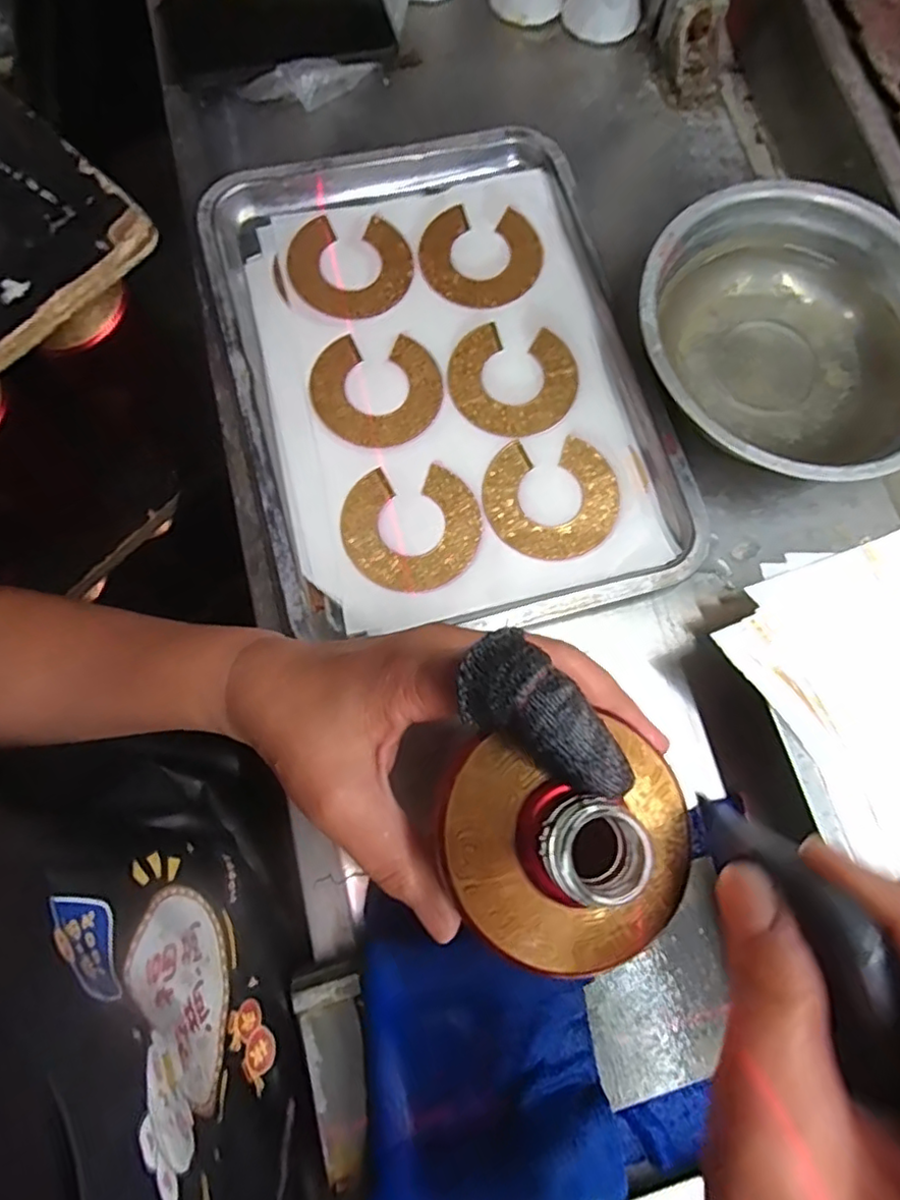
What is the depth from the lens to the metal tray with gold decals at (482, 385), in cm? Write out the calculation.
Opposite edges: (445, 139), (526, 628)
Real size across the view: about 32.2 cm
Size in pixels = sqrt((526 - 445)^2 + (628 - 139)^2) = 496 px
Focal length: about 620 px
Distance from the camera = focal length * real size / size in pixels = 620 * 32.2 / 496 = 40.2 cm
